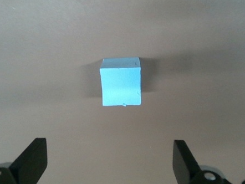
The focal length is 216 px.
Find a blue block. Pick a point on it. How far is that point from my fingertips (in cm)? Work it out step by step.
Where the fingertips would meet: at (110, 152), depth ≈ 16.4 cm
Blue block: at (121, 81), depth ≈ 31.6 cm
Ahead = object depth - fingertip depth = 31.6 - 16.4 = 15.2 cm
Right of the fingertips ≈ 0.7 cm
Down from the fingertips ≈ -4.7 cm
Straight-line distance = sqrt(ahead^2 + right^2 + down^2) = sqrt(15.2^2 + 0.7^2 + (-4.7)^2) = 15.9 cm
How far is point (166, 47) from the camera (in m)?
0.36
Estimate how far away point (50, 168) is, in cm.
43.3
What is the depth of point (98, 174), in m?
0.43
